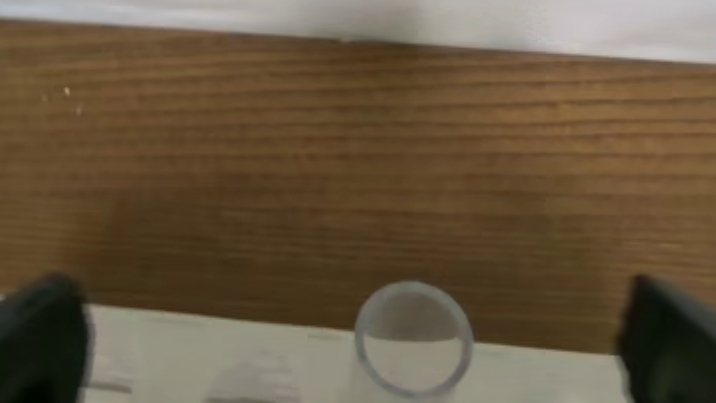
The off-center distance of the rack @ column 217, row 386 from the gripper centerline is 4.9 cm to the left.
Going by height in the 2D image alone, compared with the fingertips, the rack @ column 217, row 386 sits lower.
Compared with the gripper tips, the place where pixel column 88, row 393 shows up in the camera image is lower.
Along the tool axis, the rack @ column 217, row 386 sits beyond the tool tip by 5.5 cm.
